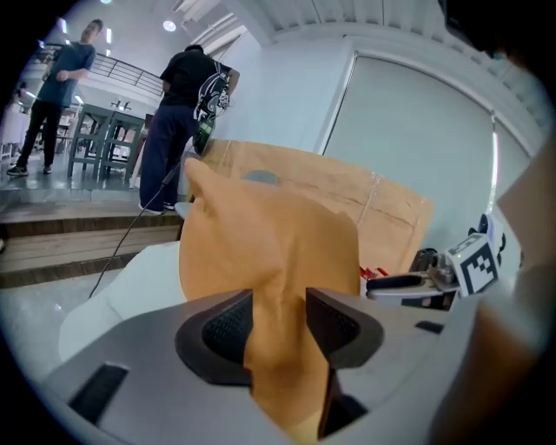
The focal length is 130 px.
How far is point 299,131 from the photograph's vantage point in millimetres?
845

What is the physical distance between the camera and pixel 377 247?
0.652 metres

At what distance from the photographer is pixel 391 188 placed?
0.611 m

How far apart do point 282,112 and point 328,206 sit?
0.860 meters

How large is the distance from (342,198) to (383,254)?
413mm

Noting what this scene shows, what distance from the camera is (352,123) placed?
83.6cm

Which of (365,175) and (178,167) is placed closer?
(365,175)

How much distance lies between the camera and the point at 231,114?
1103 millimetres

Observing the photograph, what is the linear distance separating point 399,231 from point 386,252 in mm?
144

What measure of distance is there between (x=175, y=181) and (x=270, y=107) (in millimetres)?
1068

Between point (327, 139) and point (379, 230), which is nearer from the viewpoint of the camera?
point (379, 230)

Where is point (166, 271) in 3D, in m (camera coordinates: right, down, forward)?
(-0.215, 0.094, 0.193)

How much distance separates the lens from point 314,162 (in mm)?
783

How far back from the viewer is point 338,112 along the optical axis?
0.868 m

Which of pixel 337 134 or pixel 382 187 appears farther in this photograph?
pixel 337 134

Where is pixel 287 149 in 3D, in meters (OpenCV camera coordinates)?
(0.053, -0.514, 0.855)

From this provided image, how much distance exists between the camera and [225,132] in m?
1.129
